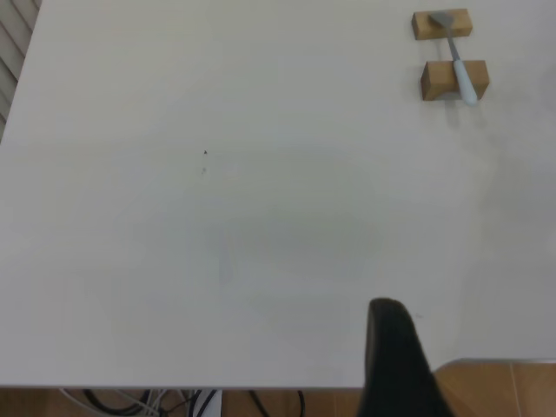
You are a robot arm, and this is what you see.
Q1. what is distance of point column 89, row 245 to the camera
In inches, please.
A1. Roughly 19.9 in from the viewpoint.

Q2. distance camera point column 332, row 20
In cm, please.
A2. It's 62.3 cm away.

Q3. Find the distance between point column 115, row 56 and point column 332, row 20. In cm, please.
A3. approx 25.2 cm

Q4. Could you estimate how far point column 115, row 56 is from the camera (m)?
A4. About 0.611 m.

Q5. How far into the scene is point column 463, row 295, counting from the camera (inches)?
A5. The depth is 18.4 in.

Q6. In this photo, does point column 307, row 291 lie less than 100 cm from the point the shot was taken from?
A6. Yep

